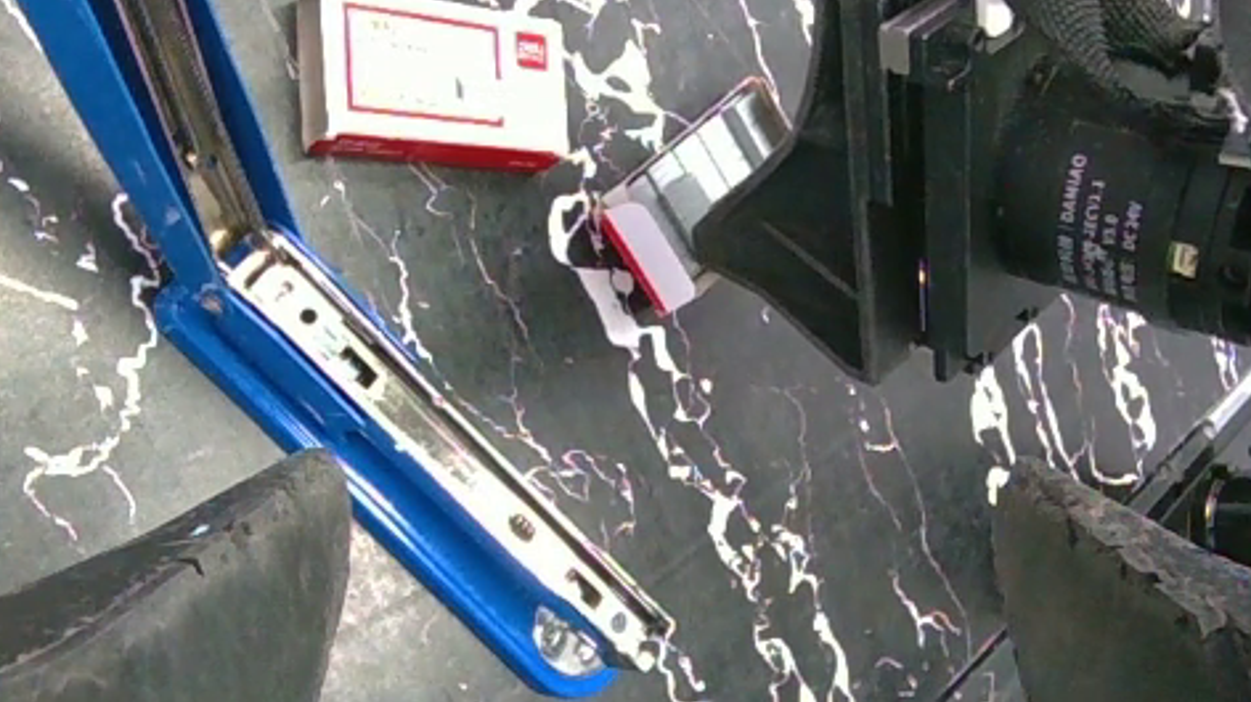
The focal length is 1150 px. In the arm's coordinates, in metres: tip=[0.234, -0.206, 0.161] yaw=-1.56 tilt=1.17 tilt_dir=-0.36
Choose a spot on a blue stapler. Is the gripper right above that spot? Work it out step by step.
Blue stapler: pixel (247, 266)
Going straight down, the gripper lands at: (246, 494)
Offset right in the image ~ -0.014 m
Offset up in the image ~ 0.046 m
Image right, in the arm's axes = (cos(yaw), sin(yaw)) = (cos(-1.56), sin(-1.56)) = (0.011, -1.000)
Image up, in the arm's axes = (-sin(yaw), cos(yaw)) = (1.000, 0.011)
Move = offset right * image right + offset up * image up = -0.014 * (0.011, -1.000) + 0.046 * (1.000, 0.011) = (0.046, 0.015) m
New position = tip + move = (0.234, -0.206) + (0.046, 0.015) = (0.280, -0.191) m
Length of the move = sqrt(0.046**2 + 0.015**2) = 0.048 m
Lined up (within 0.02 m)? 0.048 >= 0.02, so no
